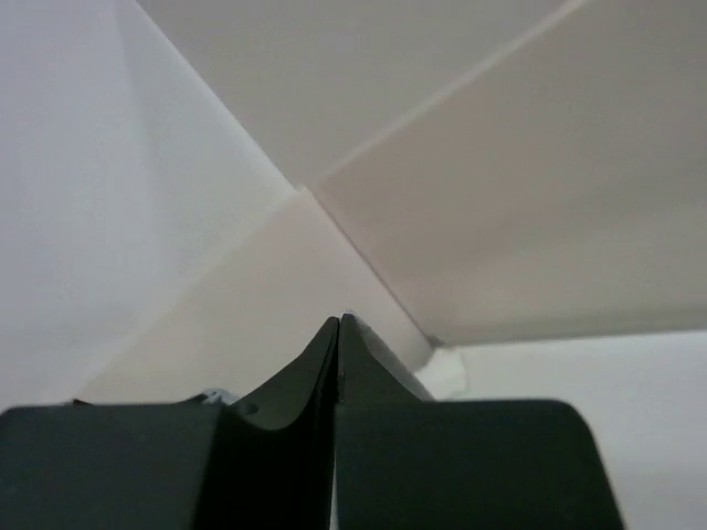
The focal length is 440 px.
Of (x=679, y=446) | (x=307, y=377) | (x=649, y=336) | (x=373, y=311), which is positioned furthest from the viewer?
(x=373, y=311)

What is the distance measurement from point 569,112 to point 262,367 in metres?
0.753

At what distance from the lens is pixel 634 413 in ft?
2.138

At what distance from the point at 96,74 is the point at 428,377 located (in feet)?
3.155

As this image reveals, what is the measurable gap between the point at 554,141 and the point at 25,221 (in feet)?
2.859

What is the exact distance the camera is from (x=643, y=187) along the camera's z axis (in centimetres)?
62.4

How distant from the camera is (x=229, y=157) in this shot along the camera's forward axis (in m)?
0.988

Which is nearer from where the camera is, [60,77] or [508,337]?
[60,77]

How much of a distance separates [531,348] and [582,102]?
51.1 centimetres

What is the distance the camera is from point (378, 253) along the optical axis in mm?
1084

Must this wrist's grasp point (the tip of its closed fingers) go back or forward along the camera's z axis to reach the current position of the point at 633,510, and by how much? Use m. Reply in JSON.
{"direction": "forward", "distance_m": 0.406}

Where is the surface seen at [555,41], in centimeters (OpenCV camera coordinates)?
(26.1, -29.8, 56.2)

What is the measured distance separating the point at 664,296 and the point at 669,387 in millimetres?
162

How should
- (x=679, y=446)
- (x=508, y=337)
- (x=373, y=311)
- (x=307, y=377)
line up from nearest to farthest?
(x=307, y=377), (x=679, y=446), (x=508, y=337), (x=373, y=311)

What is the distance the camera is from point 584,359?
2.604 ft

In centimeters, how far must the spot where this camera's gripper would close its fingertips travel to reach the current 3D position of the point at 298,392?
6.6

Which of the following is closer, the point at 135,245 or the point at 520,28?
the point at 520,28

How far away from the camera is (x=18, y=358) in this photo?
2.267 ft

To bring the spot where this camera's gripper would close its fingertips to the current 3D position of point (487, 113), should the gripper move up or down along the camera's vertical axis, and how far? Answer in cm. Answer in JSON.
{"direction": "up", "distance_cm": 26.3}

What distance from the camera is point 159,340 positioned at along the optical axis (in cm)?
83.1

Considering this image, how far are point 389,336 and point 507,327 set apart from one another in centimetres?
31.9

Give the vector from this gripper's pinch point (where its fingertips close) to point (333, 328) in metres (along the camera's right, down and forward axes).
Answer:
(-0.002, -0.001, -0.017)

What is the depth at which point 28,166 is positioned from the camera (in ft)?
2.448

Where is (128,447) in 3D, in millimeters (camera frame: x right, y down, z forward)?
(-17, 13, 32)

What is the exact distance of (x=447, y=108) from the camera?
2.335ft

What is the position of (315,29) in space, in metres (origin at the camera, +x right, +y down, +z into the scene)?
(-0.069, -0.413, 0.744)

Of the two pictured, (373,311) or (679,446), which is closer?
(679,446)
